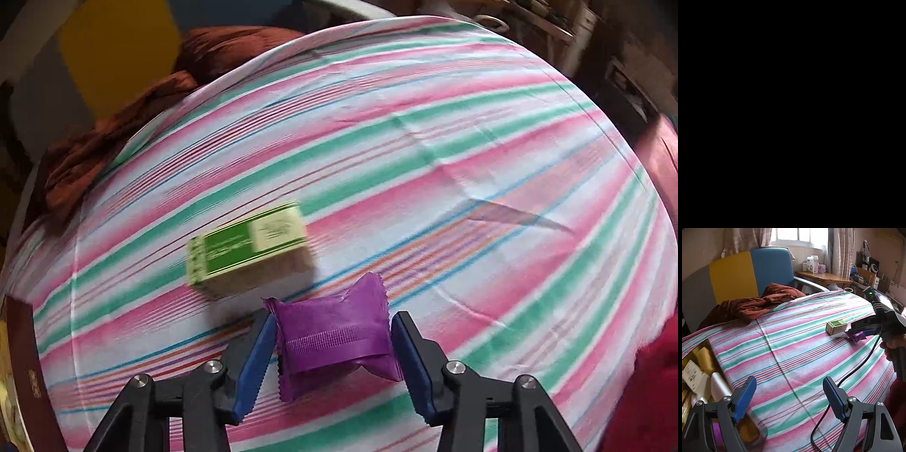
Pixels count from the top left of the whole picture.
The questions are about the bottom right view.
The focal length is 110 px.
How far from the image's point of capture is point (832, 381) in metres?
0.10

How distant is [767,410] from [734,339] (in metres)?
0.23

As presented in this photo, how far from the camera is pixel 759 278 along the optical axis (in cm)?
77.2

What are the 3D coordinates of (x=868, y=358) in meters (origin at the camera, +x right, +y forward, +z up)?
(0.215, 0.246, -0.049)

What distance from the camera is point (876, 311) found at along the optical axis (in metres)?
0.17

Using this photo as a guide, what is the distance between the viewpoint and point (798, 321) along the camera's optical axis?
1.192 feet

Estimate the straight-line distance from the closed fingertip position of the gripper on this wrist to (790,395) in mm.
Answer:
80

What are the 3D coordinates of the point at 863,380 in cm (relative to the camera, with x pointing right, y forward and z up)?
(16.7, 19.7, -9.2)

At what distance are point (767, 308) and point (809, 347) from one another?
0.23 metres

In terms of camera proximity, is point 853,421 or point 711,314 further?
point 711,314

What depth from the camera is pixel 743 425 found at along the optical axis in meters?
0.13

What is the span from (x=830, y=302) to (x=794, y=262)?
1.02 m

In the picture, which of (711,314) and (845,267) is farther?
(845,267)

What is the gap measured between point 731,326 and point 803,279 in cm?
83.0

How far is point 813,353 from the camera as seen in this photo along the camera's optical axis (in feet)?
0.85

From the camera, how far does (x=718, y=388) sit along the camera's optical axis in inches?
5.36

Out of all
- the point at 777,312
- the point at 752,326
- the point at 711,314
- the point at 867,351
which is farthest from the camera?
the point at 711,314

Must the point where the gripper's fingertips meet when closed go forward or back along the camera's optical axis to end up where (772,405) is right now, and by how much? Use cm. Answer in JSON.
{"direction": "forward", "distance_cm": 3.6}

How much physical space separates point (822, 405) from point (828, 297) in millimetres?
546

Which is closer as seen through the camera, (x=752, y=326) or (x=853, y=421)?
(x=853, y=421)

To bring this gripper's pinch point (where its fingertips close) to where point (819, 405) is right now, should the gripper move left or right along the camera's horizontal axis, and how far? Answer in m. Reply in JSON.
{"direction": "right", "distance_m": 0.055}

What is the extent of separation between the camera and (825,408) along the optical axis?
159 mm

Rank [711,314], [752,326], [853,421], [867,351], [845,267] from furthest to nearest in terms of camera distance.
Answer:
1. [845,267]
2. [711,314]
3. [752,326]
4. [867,351]
5. [853,421]

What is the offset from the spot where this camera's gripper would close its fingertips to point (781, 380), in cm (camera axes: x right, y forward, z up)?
(-2.0, 7.7, -3.7)

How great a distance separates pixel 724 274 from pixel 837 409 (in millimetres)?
1010

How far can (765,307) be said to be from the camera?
40.0 cm

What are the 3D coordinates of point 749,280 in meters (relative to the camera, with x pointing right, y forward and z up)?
(-0.367, 0.738, 0.516)
